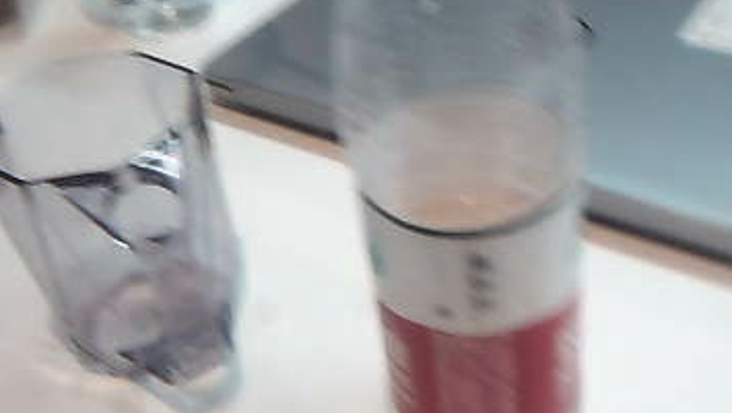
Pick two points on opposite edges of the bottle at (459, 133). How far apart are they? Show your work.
Actual span ~ 6.1 cm
Opposite edges: (341, 133), (580, 133)
Apparent span = 580 - 341 = 239 px
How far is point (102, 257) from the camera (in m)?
0.31
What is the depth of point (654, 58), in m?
0.48
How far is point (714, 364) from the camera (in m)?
0.35
